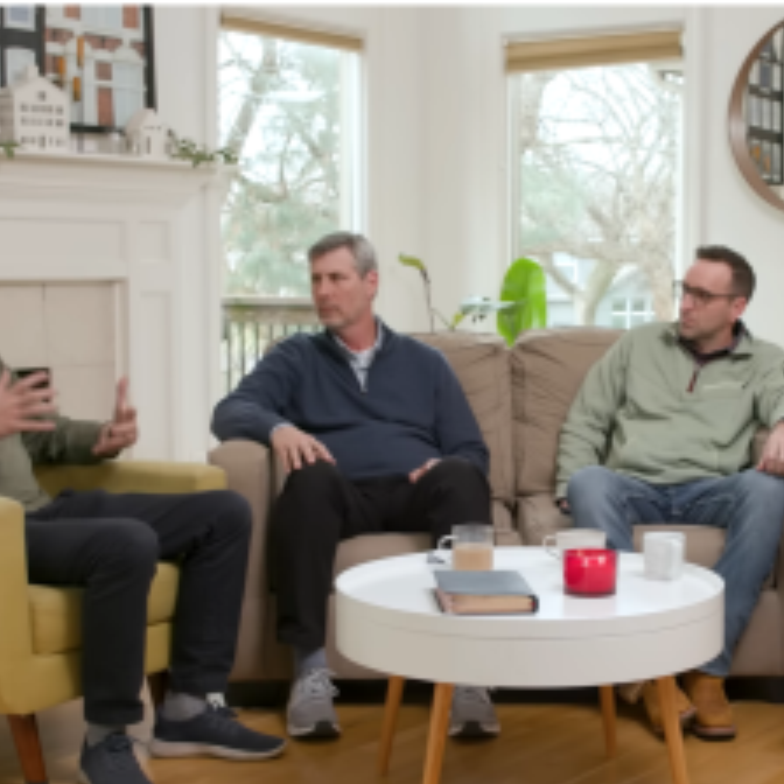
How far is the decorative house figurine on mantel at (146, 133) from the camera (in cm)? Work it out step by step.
Edges: (146, 108), (146, 157)
Actual span ≈ 16.9 cm
Span in pixels = 157 - 108 = 49 px
Focal length ≈ 1490 px
Depth = focal length × actual span / span in pixels = 1490 × 16.9 / 49 = 513.9 cm
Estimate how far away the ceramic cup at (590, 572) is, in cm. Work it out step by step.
Edges: (563, 572), (617, 572)
Actual span ≈ 9.2 cm
Span in pixels = 617 - 563 = 54 px
Depth = focal length × actual span / span in pixels = 1490 × 9.2 / 54 = 253.9 cm
